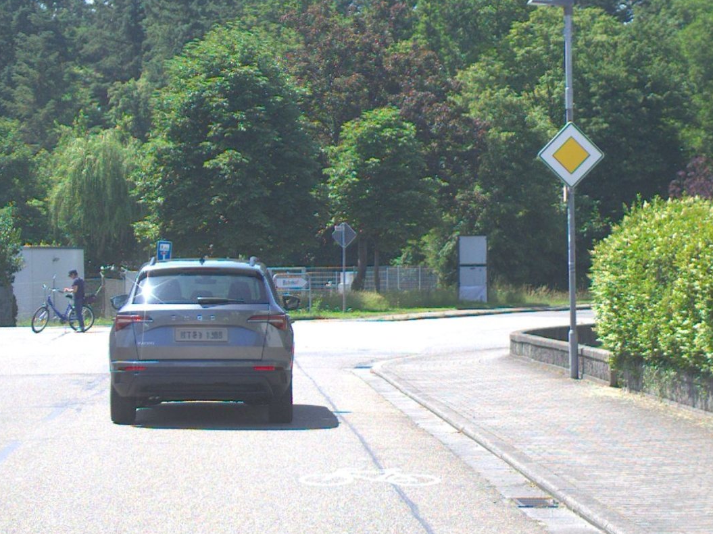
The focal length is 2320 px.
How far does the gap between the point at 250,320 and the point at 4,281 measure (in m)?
52.3

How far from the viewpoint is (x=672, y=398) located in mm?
24254

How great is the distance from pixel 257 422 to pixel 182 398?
945 mm

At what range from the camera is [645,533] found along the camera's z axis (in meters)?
13.1

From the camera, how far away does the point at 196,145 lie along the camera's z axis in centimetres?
7581

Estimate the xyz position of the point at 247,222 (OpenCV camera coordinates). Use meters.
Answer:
(-3.58, -1.45, 75.94)

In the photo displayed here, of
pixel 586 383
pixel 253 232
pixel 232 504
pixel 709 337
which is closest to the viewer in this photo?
pixel 232 504

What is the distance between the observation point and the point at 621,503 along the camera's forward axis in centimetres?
1480

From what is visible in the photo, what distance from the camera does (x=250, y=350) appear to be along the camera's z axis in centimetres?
2137

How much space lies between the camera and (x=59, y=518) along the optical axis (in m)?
13.9

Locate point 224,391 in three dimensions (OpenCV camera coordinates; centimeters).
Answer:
(-123, 116, 2152)

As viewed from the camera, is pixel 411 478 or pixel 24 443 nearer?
pixel 411 478

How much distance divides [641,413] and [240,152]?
53274mm

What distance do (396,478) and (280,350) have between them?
486 centimetres

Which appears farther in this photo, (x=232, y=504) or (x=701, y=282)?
(x=701, y=282)

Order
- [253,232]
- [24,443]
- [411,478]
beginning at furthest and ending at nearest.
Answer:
[253,232] > [24,443] > [411,478]

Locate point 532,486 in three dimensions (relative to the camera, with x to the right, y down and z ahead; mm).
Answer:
(1247, 1545, 16443)

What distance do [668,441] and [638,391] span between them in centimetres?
696

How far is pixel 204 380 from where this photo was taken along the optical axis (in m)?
21.3

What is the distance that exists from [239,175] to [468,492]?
5987 cm

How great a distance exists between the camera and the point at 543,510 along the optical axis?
584 inches

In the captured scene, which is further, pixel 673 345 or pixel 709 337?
pixel 673 345

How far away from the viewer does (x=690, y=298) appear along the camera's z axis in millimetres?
22375
